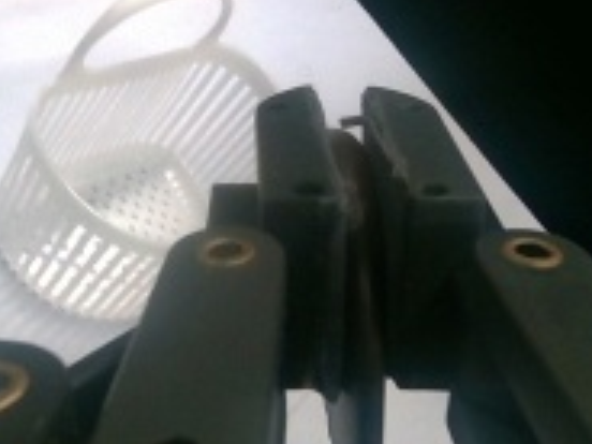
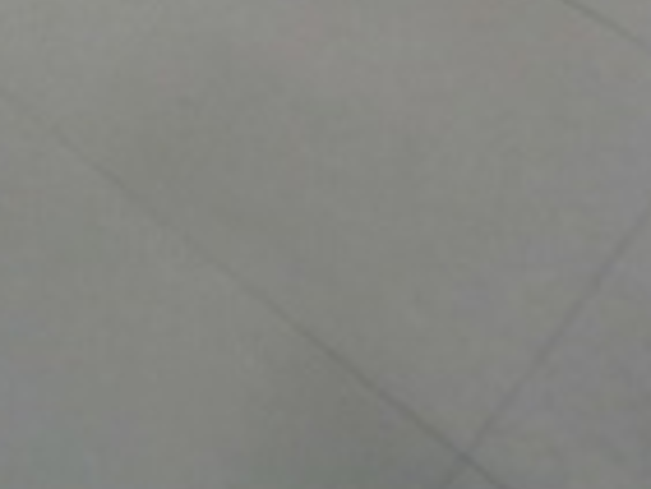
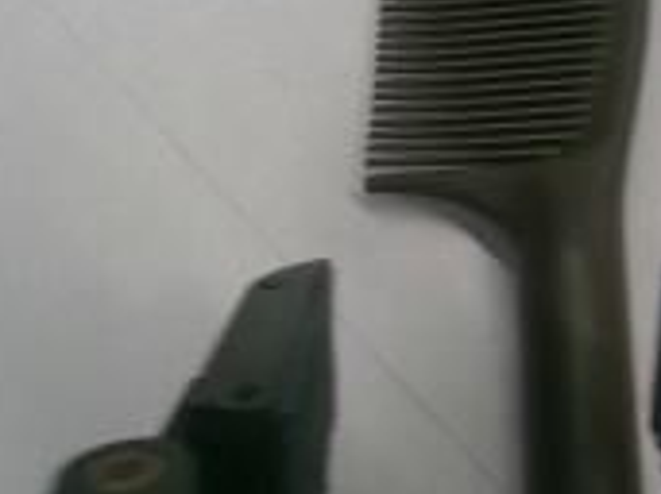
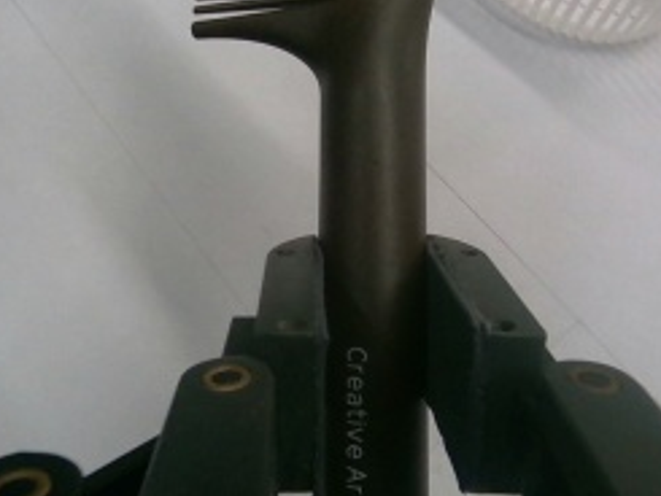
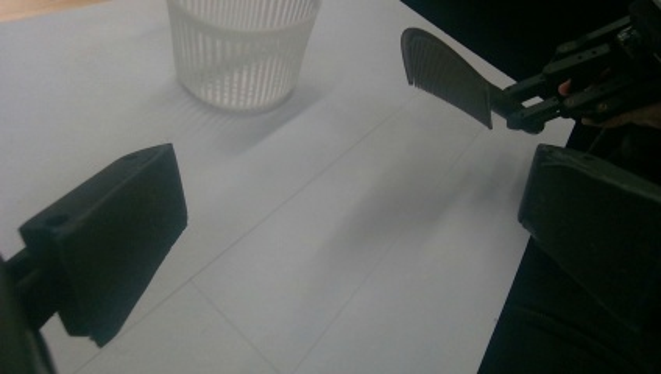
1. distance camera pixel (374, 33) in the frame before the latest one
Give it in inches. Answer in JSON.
{"value_in": 3.5}
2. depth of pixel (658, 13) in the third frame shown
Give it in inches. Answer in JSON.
{"value_in": 6.2}
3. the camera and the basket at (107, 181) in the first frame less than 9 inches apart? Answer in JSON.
{"value": false}
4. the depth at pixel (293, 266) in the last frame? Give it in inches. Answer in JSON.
{"value_in": 10.2}
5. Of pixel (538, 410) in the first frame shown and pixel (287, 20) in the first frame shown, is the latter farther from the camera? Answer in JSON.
{"value": true}
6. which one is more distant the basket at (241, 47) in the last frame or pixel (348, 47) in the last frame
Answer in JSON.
{"value": "pixel (348, 47) in the last frame"}
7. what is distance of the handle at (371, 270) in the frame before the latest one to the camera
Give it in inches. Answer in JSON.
{"value_in": 3.5}
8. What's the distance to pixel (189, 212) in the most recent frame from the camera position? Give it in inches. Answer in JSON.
{"value_in": 10.2}
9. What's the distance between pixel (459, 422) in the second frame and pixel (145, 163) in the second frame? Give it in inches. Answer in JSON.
{"value_in": 3.4}
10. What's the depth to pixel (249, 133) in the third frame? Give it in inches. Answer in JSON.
{"value_in": 6.5}
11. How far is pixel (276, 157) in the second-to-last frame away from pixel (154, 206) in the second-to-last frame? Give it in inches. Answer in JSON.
{"value_in": 1.9}
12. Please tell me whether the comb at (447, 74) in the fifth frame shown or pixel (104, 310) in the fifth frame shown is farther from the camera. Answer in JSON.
{"value": "comb at (447, 74) in the fifth frame shown"}
